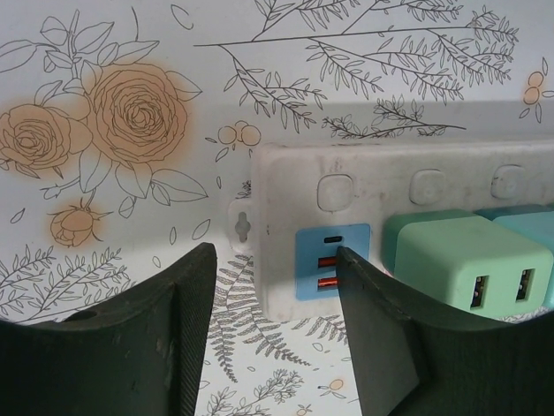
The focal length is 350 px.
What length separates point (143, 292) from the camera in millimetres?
90

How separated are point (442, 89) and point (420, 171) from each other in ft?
0.173

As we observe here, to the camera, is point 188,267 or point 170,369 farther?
point 188,267

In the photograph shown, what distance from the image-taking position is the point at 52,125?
13.9 centimetres

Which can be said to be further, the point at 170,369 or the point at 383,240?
the point at 383,240

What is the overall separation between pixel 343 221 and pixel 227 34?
0.092 m

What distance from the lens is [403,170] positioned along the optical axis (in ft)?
0.481

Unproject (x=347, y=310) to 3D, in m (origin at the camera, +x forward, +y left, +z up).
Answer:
(0.123, -0.025, -0.036)

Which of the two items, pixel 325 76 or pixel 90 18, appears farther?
pixel 325 76

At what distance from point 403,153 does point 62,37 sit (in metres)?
0.143

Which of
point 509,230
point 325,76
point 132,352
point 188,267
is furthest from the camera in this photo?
point 325,76

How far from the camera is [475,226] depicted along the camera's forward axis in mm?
138

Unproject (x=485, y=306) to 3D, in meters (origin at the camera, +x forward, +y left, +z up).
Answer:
(0.118, -0.071, -0.033)

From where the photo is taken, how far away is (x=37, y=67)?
0.432ft

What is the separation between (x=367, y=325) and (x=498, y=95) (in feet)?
0.498

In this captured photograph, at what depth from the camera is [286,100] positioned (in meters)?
0.156

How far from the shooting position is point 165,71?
0.142 meters

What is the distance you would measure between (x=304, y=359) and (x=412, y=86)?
0.159 meters

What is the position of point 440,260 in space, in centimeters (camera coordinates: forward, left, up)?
(11.8, -5.6, -1.8)

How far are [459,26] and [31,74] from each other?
0.188 m

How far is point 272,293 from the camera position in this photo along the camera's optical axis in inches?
5.92

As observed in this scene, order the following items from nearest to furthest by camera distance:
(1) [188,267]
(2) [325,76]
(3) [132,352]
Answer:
(3) [132,352], (1) [188,267], (2) [325,76]

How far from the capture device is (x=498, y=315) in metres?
0.120
